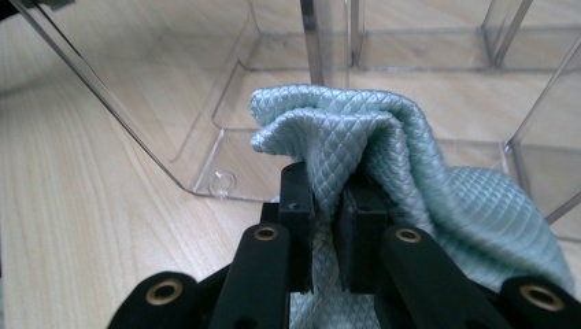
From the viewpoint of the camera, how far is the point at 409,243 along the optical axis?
6.4 centimetres

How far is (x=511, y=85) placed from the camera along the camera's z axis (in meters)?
0.170

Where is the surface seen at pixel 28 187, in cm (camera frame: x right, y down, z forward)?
(-16.6, 1.4, 18.7)

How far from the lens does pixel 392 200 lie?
0.092 metres

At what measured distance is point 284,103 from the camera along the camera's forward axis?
0.093m

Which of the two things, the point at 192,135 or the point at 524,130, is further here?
the point at 192,135

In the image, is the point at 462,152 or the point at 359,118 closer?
the point at 359,118

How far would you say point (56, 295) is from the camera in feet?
0.468

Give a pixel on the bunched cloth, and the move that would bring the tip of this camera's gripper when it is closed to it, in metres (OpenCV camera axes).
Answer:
(356, 129), offset (0.009, -0.016, -0.031)

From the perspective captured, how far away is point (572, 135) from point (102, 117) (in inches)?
11.22

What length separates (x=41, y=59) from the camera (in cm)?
28.0

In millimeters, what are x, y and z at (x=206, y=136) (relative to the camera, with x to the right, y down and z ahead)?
(-53, -18, 187)

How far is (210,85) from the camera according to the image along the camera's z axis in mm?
215

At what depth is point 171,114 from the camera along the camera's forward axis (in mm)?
204

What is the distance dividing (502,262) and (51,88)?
1.059 ft

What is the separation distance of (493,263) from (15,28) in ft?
1.550

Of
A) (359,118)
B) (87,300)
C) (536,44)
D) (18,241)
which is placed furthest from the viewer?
(536,44)

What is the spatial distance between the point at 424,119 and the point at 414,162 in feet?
0.042
